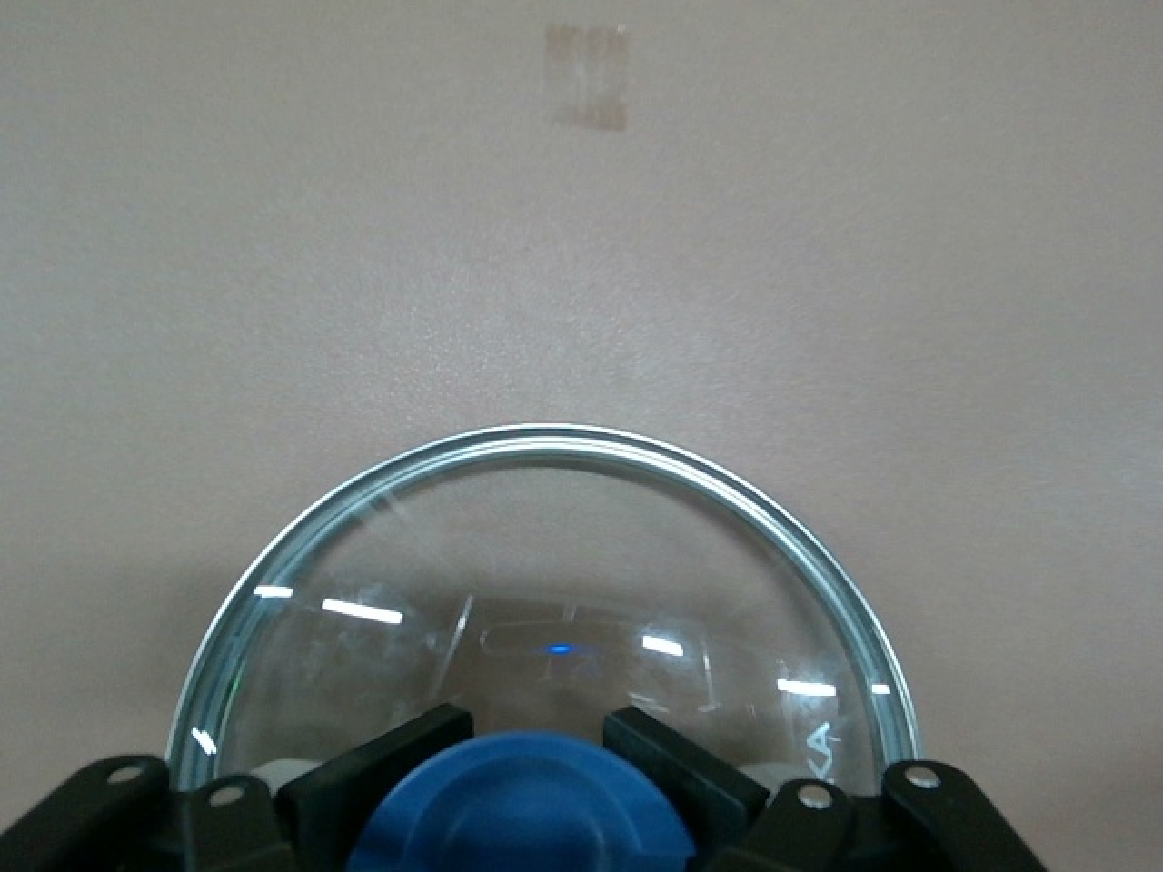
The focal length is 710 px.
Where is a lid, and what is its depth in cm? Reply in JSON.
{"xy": [538, 576], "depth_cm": 17.9}
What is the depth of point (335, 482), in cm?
17.6
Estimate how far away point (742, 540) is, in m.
0.184
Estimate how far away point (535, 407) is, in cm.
18.1
